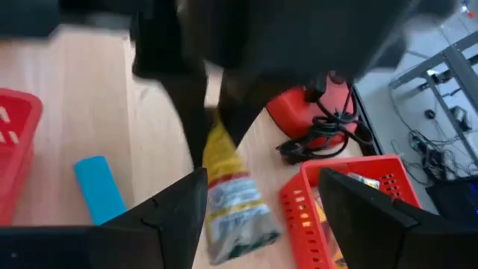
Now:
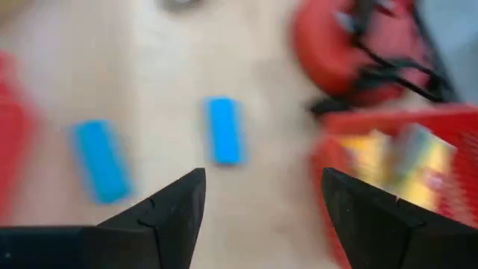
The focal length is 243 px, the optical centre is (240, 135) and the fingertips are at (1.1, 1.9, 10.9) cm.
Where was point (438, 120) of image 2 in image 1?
[370, 165]
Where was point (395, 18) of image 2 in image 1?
[342, 85]
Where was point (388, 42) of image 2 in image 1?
[335, 101]
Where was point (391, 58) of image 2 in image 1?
[337, 114]
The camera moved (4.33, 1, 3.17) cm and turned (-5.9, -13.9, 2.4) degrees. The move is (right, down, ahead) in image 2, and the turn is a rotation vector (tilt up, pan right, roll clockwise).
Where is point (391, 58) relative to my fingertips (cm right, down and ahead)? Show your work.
Same point in image 1: (337, 114)
Lens distortion: small
With the camera's turn undone = (337, 114) rotated by (5.9, 13.9, -2.4) degrees = (415, 77)
Shift in x = 415 - 391 = 24 px
Pixels from centre = 415 - 240 = 175 px
Depth = (focal length · move right - pixels from centre · move ahead) / shift = (243 · 4.33 - 175 · 3.17) / 24 = (1052.19 - 554.75) / 24 = 497.44 / 24 = 20.7 cm
Right of the camera = (x - centre x) · depth / focal length = (391 - 240) · 20.7 / 243 = 12.9 cm
Down from the camera = (y - centre y) · depth / focal length = (58 - 135) · 20.7 / 243 = -6.6 cm
From the fingertips = (right, down, depth) - fingertips = (12.9, -6.6, 20.7) - (1.1, 1.9, 10.9) = (11.8, -8.5, 9.8) cm
If I closed now, would that point be between the fingertips? no
